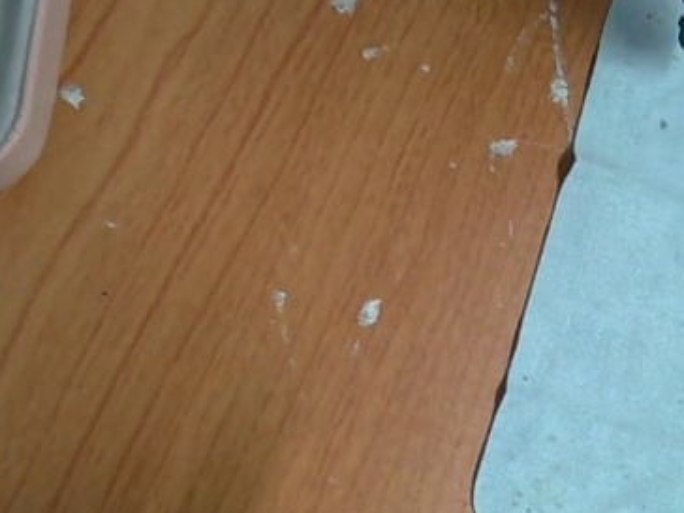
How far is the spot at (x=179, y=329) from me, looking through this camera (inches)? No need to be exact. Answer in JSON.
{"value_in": 6}

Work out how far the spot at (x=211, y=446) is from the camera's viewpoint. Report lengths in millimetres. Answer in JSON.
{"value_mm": 140}

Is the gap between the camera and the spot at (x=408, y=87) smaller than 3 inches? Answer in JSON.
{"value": false}

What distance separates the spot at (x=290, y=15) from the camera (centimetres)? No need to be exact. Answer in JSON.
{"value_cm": 16}

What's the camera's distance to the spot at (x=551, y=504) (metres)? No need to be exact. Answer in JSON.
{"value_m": 0.15}

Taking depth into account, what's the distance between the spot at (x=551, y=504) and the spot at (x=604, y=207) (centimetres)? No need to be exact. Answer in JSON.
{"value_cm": 7}

